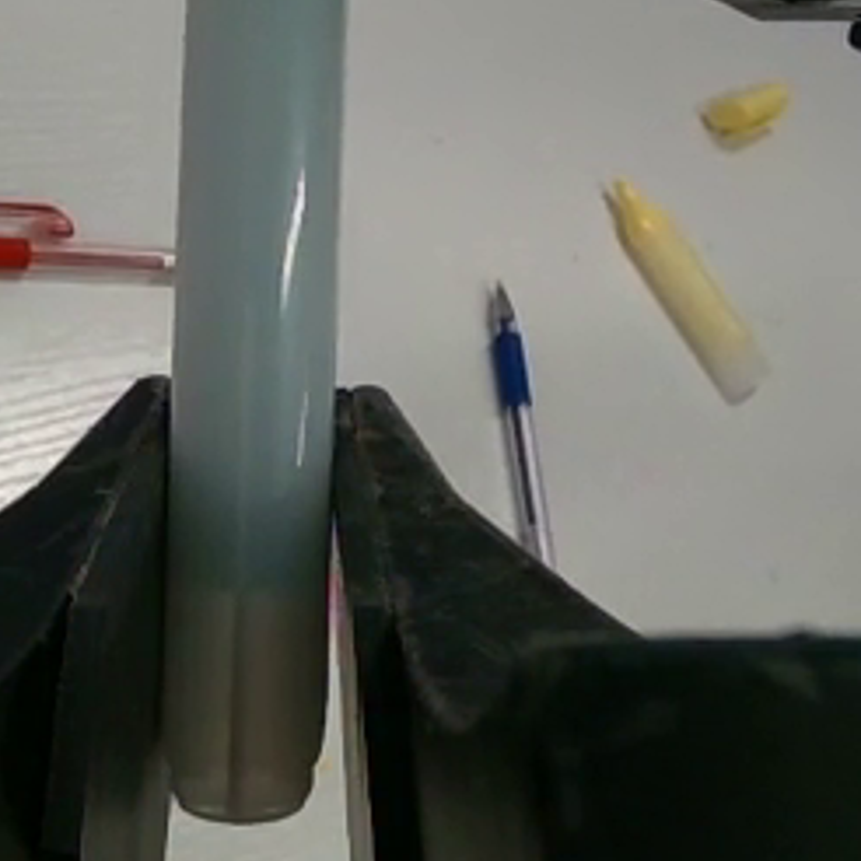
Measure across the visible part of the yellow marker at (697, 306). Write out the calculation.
Real size: about 10.6 cm
Endpoints: (613, 183), (755, 391)
Apparent size = sqrt((755 - 613)^2 + (391 - 183)^2) = 252 px
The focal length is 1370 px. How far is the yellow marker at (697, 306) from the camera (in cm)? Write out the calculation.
Distance from the camera = focal length * real size / apparent size = 1370 * 10.6 / 252 = 57.6 cm
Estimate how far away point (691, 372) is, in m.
0.561
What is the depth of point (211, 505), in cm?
10.7
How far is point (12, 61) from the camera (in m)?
0.481
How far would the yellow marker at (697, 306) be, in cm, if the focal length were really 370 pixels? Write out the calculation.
Distance from the camera = focal length * real size / apparent size = 370 * 10.6 / 252 = 15.6 cm
